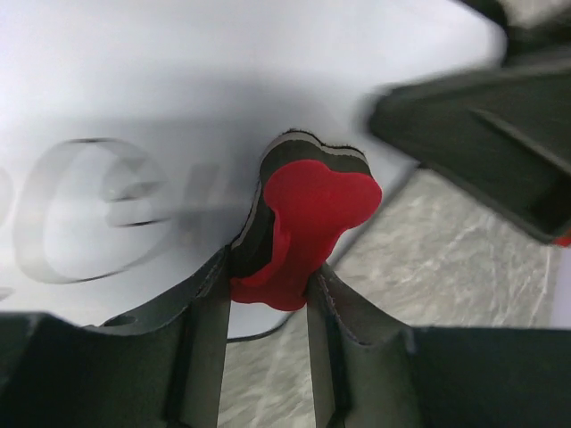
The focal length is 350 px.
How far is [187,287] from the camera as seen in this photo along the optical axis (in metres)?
0.100

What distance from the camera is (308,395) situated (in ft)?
0.954

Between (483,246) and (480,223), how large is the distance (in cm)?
2.8

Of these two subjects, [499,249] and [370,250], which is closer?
[370,250]

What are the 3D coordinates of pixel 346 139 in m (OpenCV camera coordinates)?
(0.022, -0.027, 0.122)

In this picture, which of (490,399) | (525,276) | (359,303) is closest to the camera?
(490,399)

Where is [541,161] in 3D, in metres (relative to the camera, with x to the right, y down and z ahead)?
(0.085, -0.018, 0.115)

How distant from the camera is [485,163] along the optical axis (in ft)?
0.378

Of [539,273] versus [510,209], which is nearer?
[510,209]

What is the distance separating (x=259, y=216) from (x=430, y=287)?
0.923 feet

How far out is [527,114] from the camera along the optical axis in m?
0.105

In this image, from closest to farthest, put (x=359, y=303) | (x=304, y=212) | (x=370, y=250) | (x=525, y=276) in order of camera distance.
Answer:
(x=359, y=303)
(x=304, y=212)
(x=370, y=250)
(x=525, y=276)

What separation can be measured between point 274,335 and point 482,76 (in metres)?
0.220

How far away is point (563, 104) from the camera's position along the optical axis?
0.103m

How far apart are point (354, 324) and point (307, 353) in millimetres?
225

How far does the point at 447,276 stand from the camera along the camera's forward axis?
14.02 inches

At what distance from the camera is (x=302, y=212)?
0.372ft

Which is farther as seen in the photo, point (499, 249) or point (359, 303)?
point (499, 249)

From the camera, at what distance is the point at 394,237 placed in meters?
0.309

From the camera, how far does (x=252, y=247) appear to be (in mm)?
126

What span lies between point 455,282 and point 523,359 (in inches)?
14.54

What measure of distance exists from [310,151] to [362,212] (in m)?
0.026

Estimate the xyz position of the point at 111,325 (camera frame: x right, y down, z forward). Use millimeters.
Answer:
(-35, 22, 70)
